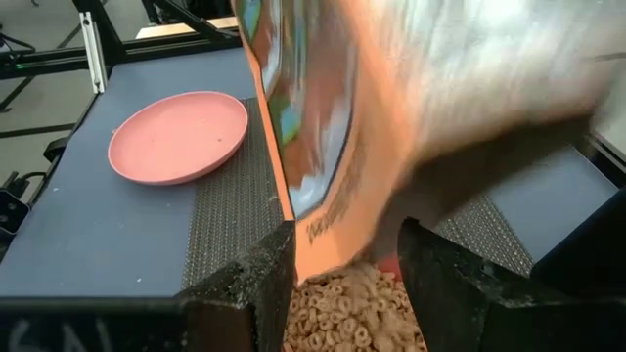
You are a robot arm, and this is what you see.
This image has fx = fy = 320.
How far in front of the end effector tip, along its axis, is the coarse dark woven placemat located at (238, 210) in meters? Answer: ~0.243 metres.
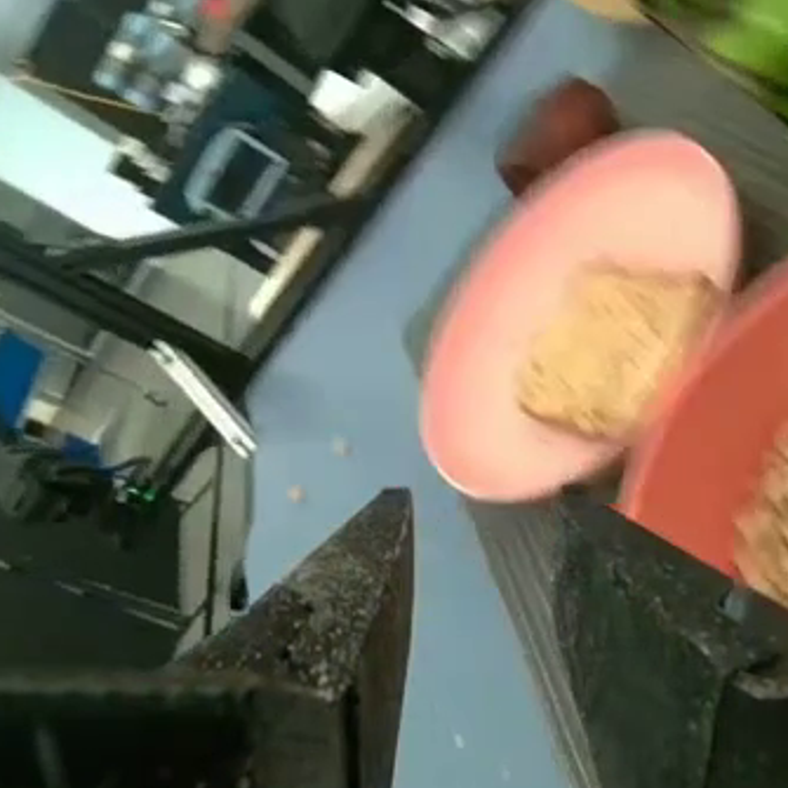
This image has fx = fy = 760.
How far in front of the end effector tip, along its axis, is the brown toast slice in meters? Answer: ~0.237 metres.
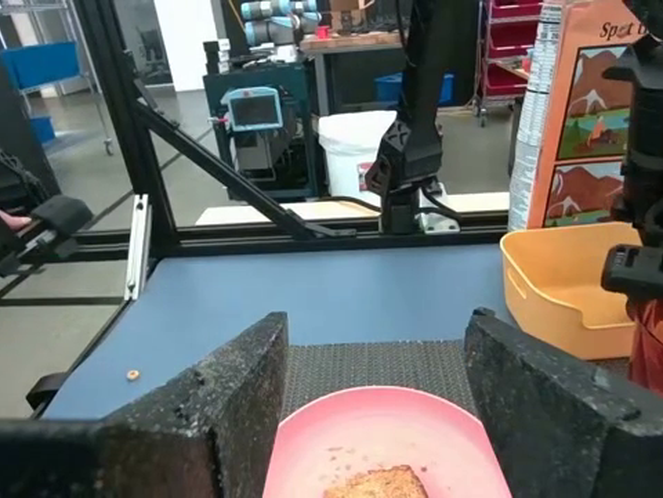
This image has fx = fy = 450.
How far in front of the end effector tip, along its axis, is the plate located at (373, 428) in meters? Answer: ~0.195 metres.
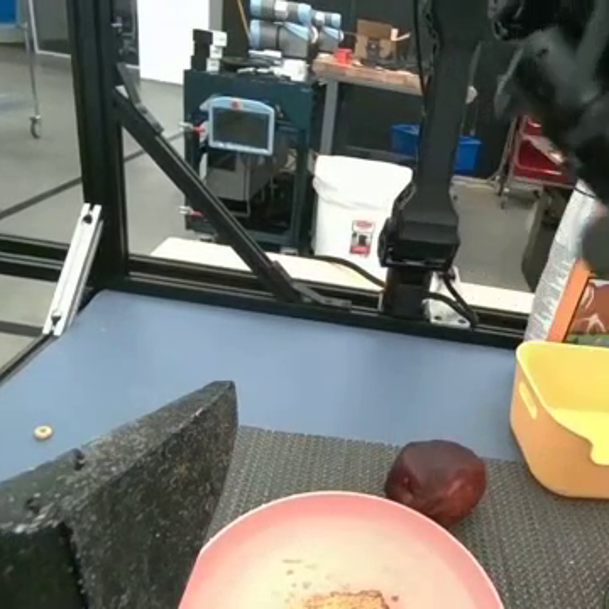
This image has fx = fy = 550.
How far in front of the end effector tip, along its axis, is the plate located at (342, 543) in meters? Answer: ~0.198 metres.
